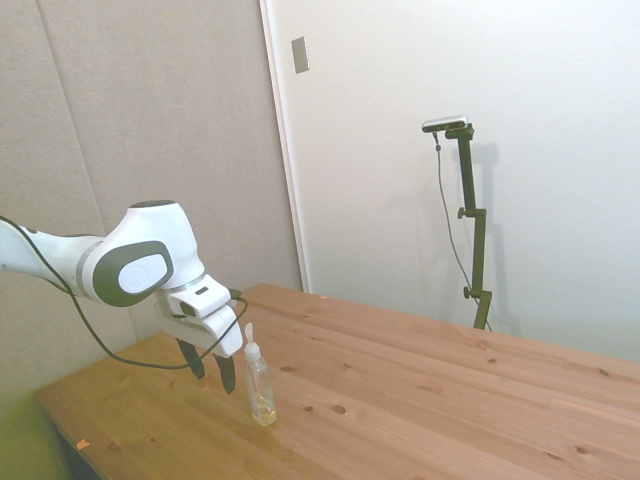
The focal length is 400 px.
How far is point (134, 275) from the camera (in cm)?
54.0
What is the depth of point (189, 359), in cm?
73.6
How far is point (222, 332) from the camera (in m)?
0.61
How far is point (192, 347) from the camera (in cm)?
73.4
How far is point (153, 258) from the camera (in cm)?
55.9
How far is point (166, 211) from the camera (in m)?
0.59
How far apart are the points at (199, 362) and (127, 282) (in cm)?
27.6
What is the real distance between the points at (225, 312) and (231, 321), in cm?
1.7
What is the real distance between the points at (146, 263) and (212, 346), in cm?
17.9
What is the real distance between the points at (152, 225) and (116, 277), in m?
0.09
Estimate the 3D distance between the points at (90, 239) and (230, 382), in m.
0.33
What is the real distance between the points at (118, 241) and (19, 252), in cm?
12.7
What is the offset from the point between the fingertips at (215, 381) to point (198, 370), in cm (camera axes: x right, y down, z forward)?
-3.6, -1.5, 1.7
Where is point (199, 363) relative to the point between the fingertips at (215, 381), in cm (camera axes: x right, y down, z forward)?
-3.5, -2.8, 1.8
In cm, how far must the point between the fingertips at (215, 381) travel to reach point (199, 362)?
4.9
